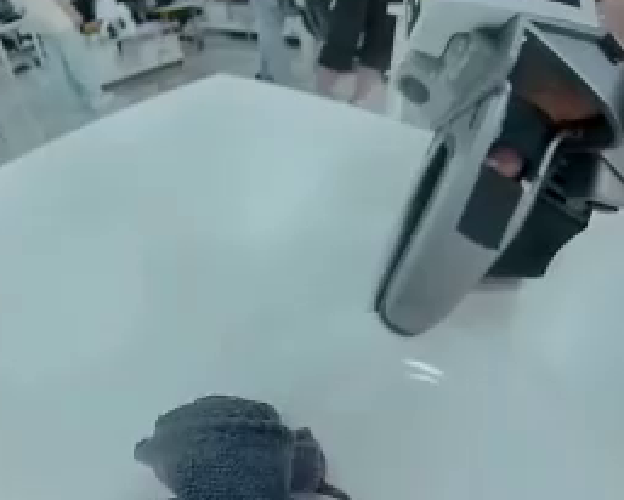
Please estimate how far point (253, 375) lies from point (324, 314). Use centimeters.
Roughly 5.7cm in a straight line.
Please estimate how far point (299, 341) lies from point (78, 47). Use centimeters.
Roughly 332.8cm in a straight line.
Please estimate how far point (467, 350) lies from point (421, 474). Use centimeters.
Roughly 7.8cm in a straight line.
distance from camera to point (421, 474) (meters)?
It's 0.147m away.
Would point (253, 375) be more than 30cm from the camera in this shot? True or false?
False.
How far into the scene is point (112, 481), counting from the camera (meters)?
I'd estimate 0.126m.
